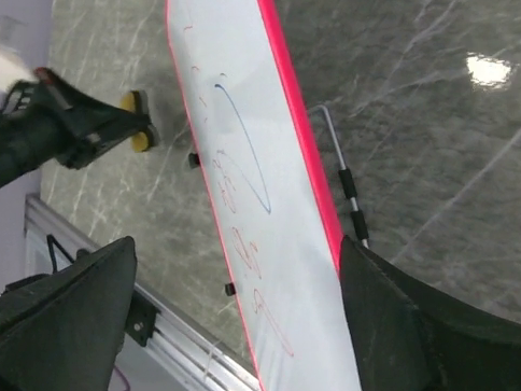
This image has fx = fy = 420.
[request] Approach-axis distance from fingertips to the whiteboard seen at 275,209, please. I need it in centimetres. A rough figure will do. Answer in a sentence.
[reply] Moving straight along its axis, the tool tip reaches the level of the whiteboard seen at 275,209 after 6 centimeters.
